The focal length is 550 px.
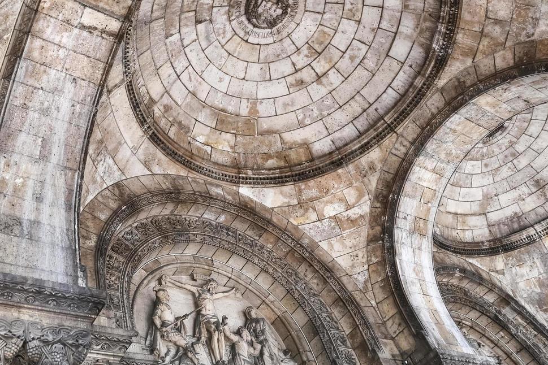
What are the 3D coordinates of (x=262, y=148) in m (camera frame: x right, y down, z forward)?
(-0.19, -0.55, 8.92)

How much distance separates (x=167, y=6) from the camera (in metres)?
7.40

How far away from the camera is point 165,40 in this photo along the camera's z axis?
7.66 m

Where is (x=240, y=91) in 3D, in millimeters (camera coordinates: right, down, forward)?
(-544, -1453, 8670)

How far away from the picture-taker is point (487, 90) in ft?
26.9

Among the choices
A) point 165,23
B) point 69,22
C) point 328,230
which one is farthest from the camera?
point 328,230

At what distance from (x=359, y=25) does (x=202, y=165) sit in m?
3.19

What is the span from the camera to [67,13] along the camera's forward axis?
585cm

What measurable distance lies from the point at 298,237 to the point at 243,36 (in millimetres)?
3255

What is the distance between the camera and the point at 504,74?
8.10 meters

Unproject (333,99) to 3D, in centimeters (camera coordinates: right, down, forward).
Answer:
(94, -134, 890)

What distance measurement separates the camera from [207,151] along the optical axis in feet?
27.7

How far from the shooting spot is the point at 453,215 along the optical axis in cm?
1104

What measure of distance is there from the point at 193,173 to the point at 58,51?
2860 millimetres

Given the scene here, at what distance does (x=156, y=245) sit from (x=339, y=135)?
3456mm

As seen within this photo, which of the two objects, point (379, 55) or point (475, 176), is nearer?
point (379, 55)

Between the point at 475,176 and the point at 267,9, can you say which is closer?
the point at 267,9

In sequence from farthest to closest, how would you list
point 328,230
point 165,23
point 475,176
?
point 475,176 > point 328,230 > point 165,23

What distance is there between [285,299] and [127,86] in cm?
403

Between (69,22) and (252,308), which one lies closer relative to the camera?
(69,22)

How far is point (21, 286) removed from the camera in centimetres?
447

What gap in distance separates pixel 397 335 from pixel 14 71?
6.28 m

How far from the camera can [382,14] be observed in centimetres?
832
